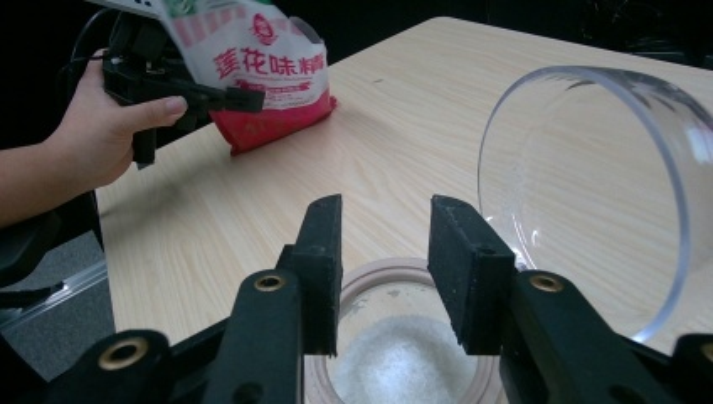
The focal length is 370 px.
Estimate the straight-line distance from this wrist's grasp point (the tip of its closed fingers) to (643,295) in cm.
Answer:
21.0

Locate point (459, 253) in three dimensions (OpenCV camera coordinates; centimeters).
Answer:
(2.4, 1.1, 8.2)

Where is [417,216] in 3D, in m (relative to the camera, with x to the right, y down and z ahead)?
(0.053, 0.011, 0.309)

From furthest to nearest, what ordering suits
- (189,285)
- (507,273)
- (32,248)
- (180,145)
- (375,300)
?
(180,145) > (32,248) > (189,285) > (375,300) > (507,273)

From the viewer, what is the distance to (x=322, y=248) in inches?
3.01

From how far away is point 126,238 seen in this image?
1.204 ft

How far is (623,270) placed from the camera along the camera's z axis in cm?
23.9

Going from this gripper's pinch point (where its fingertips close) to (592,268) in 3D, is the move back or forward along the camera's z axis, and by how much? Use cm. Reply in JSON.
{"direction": "forward", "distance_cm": 13.1}

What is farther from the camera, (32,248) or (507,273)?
(32,248)

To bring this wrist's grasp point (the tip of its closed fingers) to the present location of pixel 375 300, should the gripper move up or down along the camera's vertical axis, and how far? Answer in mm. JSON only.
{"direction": "down", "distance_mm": 37}

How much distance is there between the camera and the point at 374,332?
0.544 ft

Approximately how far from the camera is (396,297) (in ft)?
0.555

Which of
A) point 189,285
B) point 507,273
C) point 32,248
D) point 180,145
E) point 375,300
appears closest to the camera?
point 507,273

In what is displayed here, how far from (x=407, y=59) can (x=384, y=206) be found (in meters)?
0.294

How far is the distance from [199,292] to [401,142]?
24.1 centimetres

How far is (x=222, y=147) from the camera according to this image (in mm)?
456

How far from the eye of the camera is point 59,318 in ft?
3.778

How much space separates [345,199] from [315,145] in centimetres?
10.3

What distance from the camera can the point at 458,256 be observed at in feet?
0.273

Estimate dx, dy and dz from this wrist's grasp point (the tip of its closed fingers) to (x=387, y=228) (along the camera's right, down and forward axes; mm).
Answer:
(18, 13, 194)

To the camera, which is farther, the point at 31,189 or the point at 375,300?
the point at 31,189

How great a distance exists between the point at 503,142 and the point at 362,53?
1.591ft

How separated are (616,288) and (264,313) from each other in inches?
9.87

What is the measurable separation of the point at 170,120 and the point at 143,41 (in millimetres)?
66

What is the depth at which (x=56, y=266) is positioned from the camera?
1.317 meters

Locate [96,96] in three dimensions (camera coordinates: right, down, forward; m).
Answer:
(-0.221, -0.091, 0.310)

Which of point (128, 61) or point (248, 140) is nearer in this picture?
point (128, 61)
